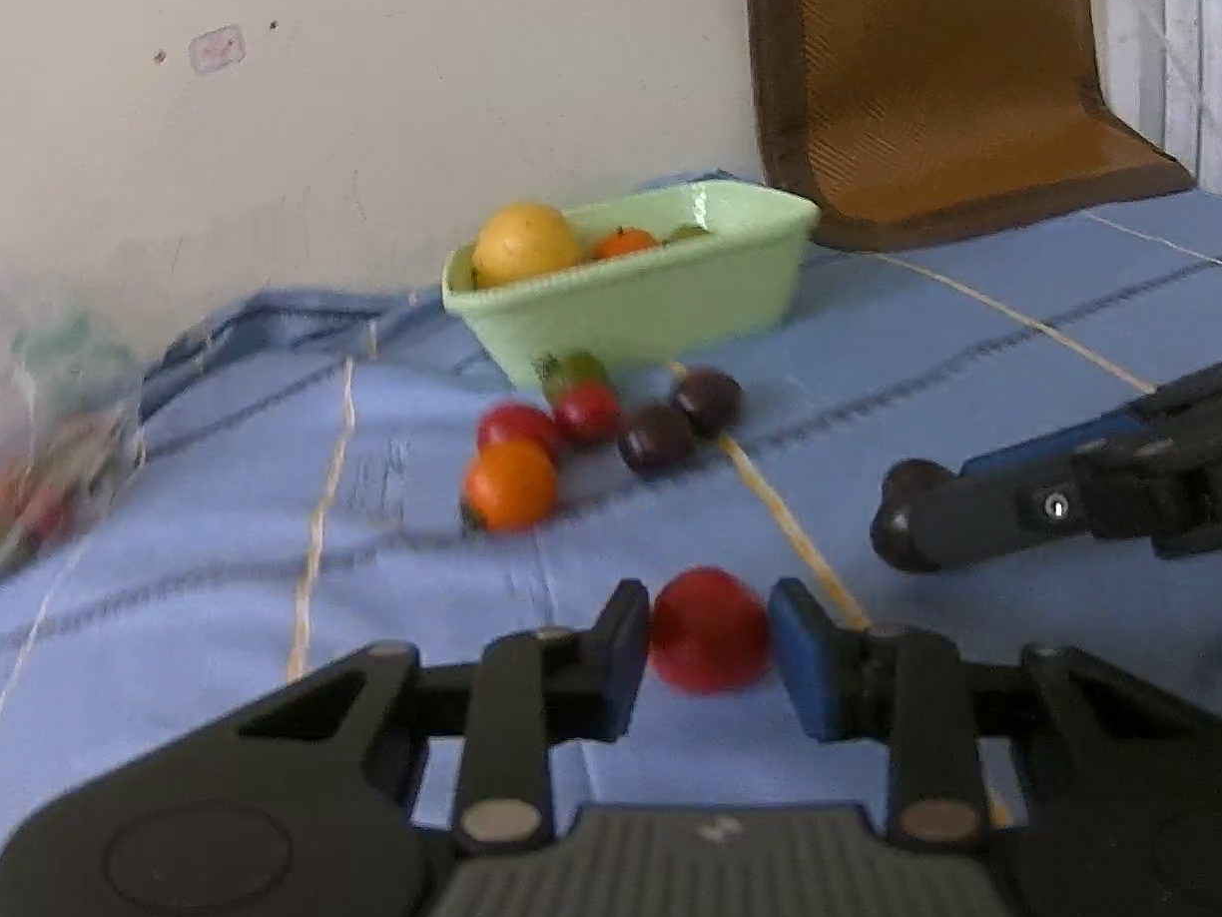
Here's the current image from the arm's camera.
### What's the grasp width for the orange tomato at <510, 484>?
0.031 meters

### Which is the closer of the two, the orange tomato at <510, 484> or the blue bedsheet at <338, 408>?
the orange tomato

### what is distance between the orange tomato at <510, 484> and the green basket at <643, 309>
0.111 meters

